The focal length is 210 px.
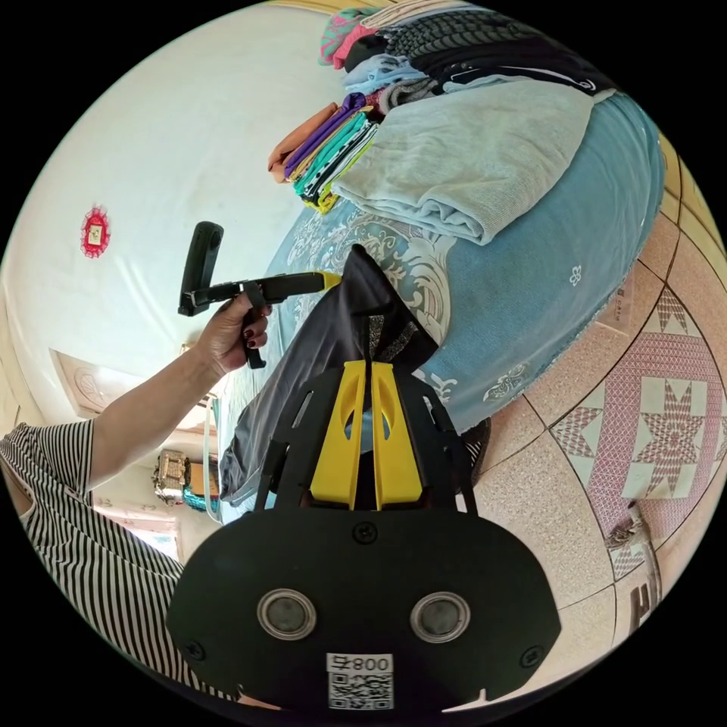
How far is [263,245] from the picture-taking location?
1.00 metres

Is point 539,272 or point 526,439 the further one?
point 526,439

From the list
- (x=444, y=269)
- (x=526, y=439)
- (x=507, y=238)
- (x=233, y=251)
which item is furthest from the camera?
(x=233, y=251)

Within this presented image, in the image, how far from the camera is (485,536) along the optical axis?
0.04 meters

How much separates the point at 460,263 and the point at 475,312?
58 millimetres

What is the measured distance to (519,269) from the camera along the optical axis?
0.582ft

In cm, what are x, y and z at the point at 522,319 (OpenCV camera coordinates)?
(18.4, -6.1, 20.6)

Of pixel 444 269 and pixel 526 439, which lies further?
pixel 526 439

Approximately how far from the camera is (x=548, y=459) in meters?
0.54

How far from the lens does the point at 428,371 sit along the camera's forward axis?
249mm

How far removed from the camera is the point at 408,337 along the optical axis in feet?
0.77

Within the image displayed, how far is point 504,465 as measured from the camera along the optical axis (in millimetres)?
646

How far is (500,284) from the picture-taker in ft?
0.62

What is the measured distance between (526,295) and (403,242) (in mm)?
185

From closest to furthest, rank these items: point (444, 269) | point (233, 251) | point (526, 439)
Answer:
point (444, 269) → point (526, 439) → point (233, 251)

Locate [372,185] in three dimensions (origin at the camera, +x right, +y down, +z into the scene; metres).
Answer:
(0.013, -0.363, 0.325)

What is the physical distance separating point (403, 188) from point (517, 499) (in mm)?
947

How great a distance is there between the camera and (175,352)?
48.59 inches

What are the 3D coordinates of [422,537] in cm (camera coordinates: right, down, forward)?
(1.5, 4.3, 4.4)

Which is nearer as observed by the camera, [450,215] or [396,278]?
[450,215]

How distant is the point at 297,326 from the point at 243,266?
2.963ft

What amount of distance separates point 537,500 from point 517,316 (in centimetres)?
75.1

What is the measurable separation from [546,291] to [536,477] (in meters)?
0.71
